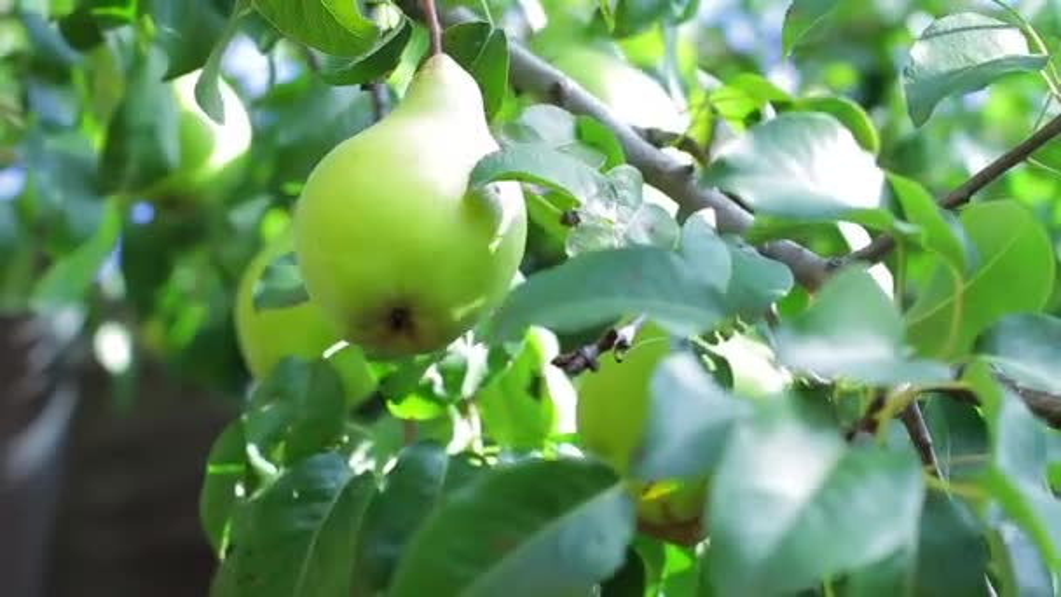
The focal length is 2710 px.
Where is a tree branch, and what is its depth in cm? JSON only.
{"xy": [650, 156], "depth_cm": 96.4}
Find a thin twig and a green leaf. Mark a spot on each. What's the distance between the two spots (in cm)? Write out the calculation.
Thin twig: at (599, 349), depth ≈ 81.6 cm
Green leaf: at (613, 294), depth ≈ 71.2 cm
Offset in the image plane ≈ 1.7 cm
Depth offset = 81.6 − 71.2 = 10.4 cm
Distance = √(offset in the image plane² + depth offset²) = √(1.7² + 10.4²) = 10.5 cm
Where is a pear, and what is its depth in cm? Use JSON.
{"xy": [410, 222], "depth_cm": 78.2}
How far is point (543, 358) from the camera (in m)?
1.007
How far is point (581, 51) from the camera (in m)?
1.128
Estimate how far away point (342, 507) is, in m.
0.897
